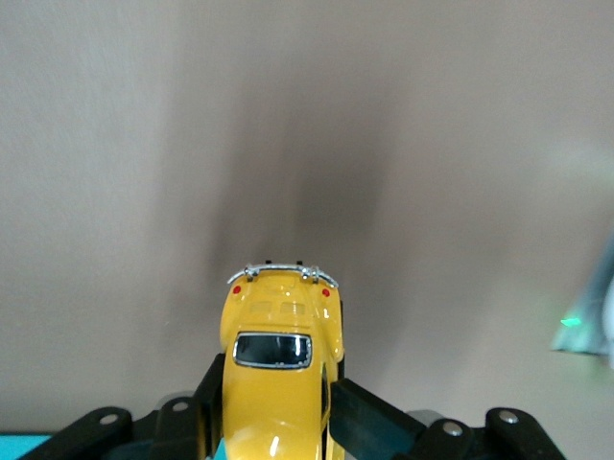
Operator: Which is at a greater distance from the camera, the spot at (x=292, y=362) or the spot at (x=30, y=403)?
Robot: The spot at (x=30, y=403) lies farther out.
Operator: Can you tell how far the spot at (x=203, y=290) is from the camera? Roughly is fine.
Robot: About 9 inches.
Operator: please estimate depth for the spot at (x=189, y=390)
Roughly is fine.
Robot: Maybe 10 inches.
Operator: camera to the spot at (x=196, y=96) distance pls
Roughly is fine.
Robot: Roughly 8 inches from the viewpoint.
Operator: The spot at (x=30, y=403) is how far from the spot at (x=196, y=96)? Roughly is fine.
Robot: ~8 inches
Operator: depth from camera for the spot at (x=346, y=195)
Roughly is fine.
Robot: Depth: 9 inches.
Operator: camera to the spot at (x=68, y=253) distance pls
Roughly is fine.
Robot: 8 inches, roughly.
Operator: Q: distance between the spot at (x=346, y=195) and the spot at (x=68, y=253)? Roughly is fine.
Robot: Roughly 6 inches in a straight line.
